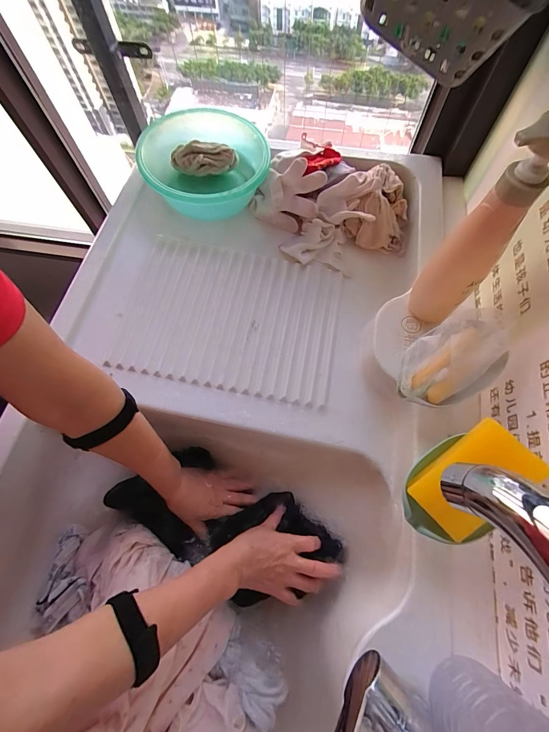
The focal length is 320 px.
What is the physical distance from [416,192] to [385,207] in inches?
3.56

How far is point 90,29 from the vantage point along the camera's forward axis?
0.674 metres

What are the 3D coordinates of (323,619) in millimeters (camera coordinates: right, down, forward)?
(65, 336, 420)

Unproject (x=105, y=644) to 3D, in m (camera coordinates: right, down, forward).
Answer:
(-0.148, 0.243, 0.278)

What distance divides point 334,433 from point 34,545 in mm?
452

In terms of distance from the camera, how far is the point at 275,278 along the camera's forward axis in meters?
0.543

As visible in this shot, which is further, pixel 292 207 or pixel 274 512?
pixel 292 207

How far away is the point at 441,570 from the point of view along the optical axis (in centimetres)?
36.4

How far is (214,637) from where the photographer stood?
1.388 feet

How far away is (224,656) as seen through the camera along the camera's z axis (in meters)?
0.425

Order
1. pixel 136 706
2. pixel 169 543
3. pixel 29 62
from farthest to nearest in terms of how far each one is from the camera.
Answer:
1. pixel 29 62
2. pixel 169 543
3. pixel 136 706

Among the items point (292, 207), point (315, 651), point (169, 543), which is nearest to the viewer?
point (315, 651)

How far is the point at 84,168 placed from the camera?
915 millimetres

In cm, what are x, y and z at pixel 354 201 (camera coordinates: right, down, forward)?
(13.9, -28.6, 55.2)

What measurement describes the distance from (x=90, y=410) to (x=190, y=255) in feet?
1.103

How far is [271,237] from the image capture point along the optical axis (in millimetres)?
609

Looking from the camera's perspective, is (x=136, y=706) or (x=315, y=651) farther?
(x=315, y=651)

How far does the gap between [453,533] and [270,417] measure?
9.91 inches

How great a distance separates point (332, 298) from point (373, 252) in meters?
0.129

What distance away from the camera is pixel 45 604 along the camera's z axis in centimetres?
44.2

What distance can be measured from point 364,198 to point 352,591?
0.606m

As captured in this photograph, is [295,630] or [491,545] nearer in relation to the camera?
[491,545]

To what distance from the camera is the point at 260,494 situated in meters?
0.516
